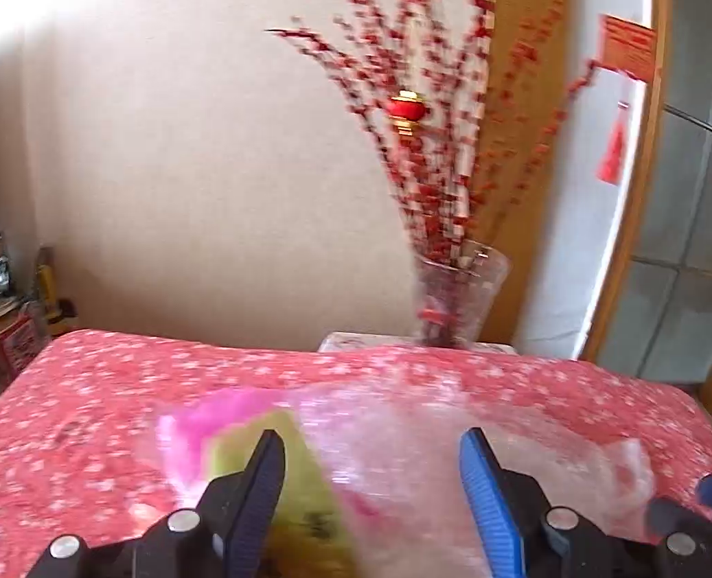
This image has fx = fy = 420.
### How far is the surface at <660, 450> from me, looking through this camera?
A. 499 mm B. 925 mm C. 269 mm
C. 269 mm

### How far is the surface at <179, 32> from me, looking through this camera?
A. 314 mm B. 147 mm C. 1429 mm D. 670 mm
D. 670 mm

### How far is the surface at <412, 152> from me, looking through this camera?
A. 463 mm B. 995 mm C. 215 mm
A. 463 mm

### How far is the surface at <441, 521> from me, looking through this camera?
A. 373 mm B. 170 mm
B. 170 mm

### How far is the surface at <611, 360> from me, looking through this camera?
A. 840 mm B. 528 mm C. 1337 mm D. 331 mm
C. 1337 mm

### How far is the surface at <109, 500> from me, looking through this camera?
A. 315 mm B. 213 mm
B. 213 mm

